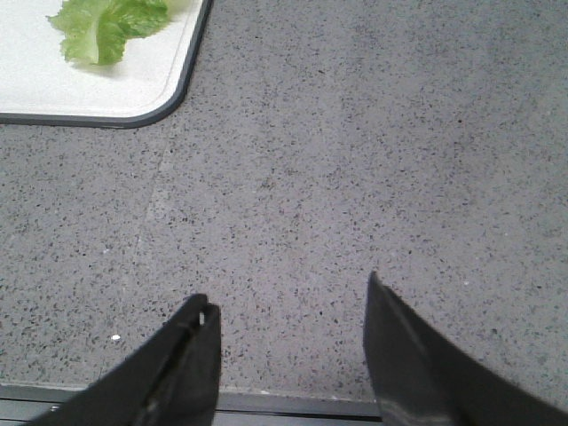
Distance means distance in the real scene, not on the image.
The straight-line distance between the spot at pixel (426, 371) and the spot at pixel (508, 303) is 0.232 m.
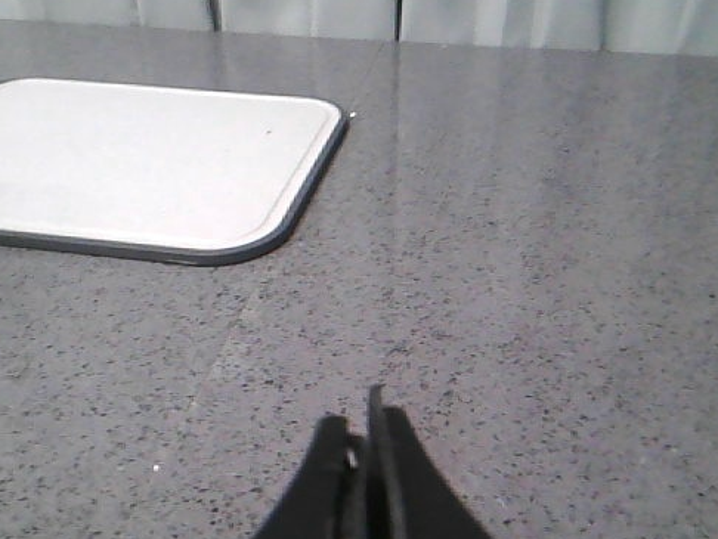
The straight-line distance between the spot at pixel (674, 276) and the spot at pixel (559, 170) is 0.135 m.
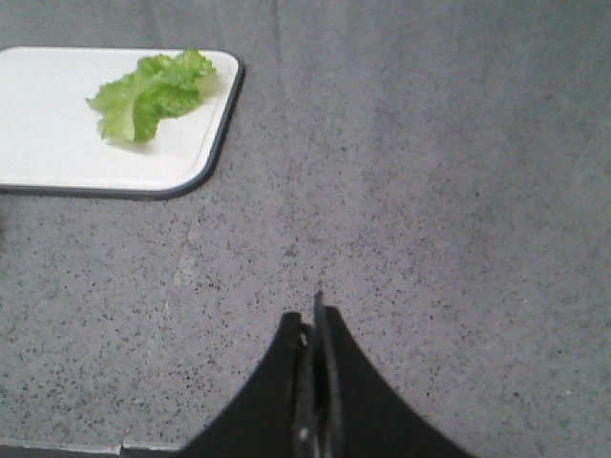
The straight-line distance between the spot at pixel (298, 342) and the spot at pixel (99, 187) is 0.359 m.
